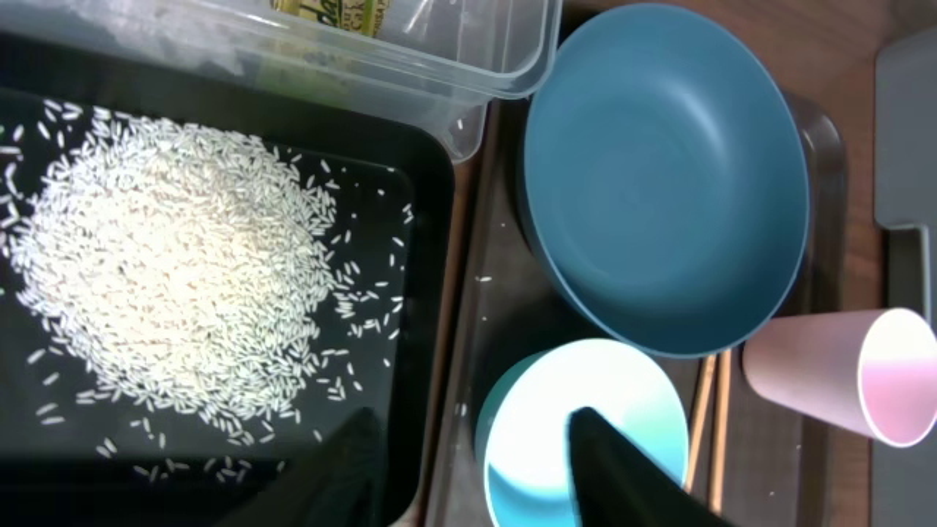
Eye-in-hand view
For the TCP to aim directly at the black tray at pixel (x=56, y=475), the required in-plane correction is 17.9 cm to the left and 9.9 cm down.
The brown tray at pixel (x=516, y=315) lies roughly 18.7 cm from the fingertips.
Measured against the claw, the cup at pixel (x=838, y=365) lies right.
The light blue bowl at pixel (x=596, y=374) is positioned to the gripper's right.
In camera coordinates, the cup at pixel (x=838, y=365) has a depth of 26.7 cm.
